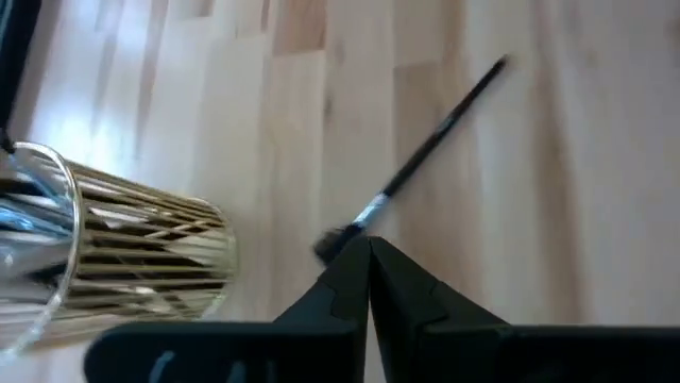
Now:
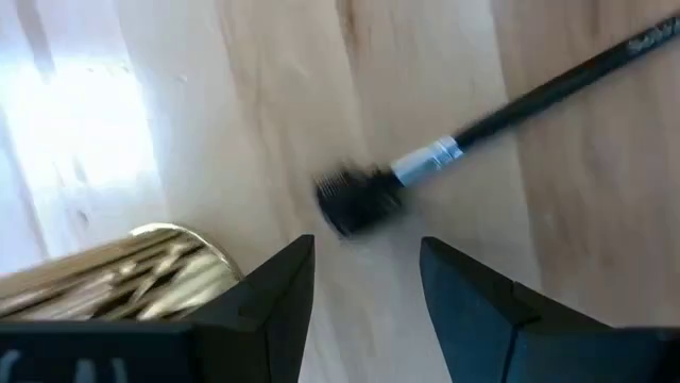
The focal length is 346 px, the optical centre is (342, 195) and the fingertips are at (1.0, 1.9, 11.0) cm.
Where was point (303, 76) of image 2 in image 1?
[298, 132]
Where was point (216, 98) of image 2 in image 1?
[248, 135]
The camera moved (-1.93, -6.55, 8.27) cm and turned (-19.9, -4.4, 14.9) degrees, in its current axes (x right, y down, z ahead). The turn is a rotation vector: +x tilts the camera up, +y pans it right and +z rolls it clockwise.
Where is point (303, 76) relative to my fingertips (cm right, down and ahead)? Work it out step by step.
Match in image 1: (298, 132)
Lens distortion: small
Without the rotation = (298, 132) rotated by (19.9, 4.4, -14.9) degrees = (287, 9)
Shift in y = 9 - 76 = -67 px
Pixels from centre = 9 - 195 = -186 px
Depth = (focal length * move down - pixels from centre * move ahead) / shift = (346 * (-6.55) - (-186) * 8.27) / (-67) = (-2266.3 - (-1538.22)) / (-67) = -728.08 / (-67) = 10.9 cm
Right of the camera = (x - centre x) * depth / focal length = (303 - 342) * 10.9 / 346 = -1.2 cm
Down from the camera = (y - centre y) * depth / focal length = (76 - 195) * 10.9 / 346 = -3.7 cm
From the fingertips = (right, down, depth) - fingertips = (-1.2, -3.7, 10.9) - (1.0, 1.9, 11.0) = (-2.2, -5.6, -0.1) cm
Between the fingers? no
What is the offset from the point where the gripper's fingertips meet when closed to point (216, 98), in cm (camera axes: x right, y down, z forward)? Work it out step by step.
Match in image 1: (248, 135)
Lens distortion: small
Without the rotation = (248, 135) rotated by (19.9, 4.4, -14.9) degrees = (237, 29)
Shift in y = 29 - 98 = -69 px
Pixels from centre = 29 - 195 = -166 px
Depth = (focal length * move down - pixels from centre * move ahead) / shift = (346 * (-6.55) - (-166) * 8.27) / (-69) = (-2266.3 - (-1372.82)) / (-69) = -893.48 / (-69) = 12.9 cm
Right of the camera = (x - centre x) * depth / focal length = (216 - 342) * 12.9 / 346 = -4.7 cm
Down from the camera = (y - centre y) * depth / focal length = (98 - 195) * 12.9 / 346 = -3.6 cm
From the fingertips = (right, down, depth) - fingertips = (-4.7, -3.6, 12.9) - (1.0, 1.9, 11.0) = (-5.7, -5.5, 1.9) cm
Between the fingers? no
